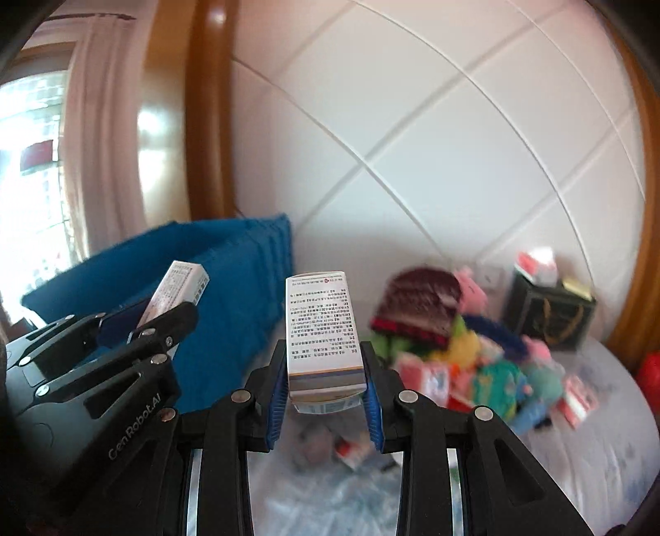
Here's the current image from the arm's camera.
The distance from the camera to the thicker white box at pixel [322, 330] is one hundred five millimetres.
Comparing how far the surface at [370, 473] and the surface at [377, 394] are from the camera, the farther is the surface at [370, 473].
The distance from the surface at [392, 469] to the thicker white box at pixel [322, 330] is three hundred seventy-five millimetres.
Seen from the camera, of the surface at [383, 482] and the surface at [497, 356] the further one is the surface at [497, 356].
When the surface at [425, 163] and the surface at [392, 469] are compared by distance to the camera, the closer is the surface at [392, 469].
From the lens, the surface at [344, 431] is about three hundred forty-six millimetres away.
